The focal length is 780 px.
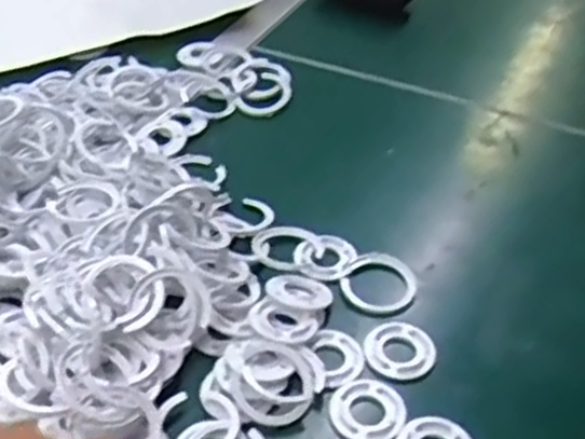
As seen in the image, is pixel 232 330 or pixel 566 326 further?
pixel 566 326

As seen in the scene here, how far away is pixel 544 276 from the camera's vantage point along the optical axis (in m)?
0.606

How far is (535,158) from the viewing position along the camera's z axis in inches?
26.07

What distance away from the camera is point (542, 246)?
0.613 m

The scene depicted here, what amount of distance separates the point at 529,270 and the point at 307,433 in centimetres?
23.5

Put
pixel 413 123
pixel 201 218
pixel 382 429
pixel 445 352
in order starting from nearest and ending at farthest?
pixel 382 429, pixel 445 352, pixel 201 218, pixel 413 123

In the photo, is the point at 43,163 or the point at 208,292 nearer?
the point at 208,292

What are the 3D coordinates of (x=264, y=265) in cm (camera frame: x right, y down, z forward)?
(-2.0, 3.3, 55.2)

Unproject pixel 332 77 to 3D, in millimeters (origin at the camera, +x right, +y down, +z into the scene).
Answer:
(37, -132, 726)

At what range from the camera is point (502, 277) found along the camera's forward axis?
0.601m

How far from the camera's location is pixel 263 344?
0.493 m

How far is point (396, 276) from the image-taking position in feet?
1.828

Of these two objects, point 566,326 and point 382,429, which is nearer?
point 382,429

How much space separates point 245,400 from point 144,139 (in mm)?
278

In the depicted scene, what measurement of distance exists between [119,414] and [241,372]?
7.6cm

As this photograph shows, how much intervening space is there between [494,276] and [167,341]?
260 millimetres

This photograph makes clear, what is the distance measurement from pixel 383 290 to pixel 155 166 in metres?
0.211

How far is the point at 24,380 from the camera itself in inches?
17.31

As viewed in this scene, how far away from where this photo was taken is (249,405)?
463 millimetres

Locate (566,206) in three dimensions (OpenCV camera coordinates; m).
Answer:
(0.225, -0.011, 0.652)

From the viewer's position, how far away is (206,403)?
46.9 cm

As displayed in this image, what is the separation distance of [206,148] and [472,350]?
28.2 cm

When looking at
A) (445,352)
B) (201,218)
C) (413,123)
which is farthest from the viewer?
(413,123)
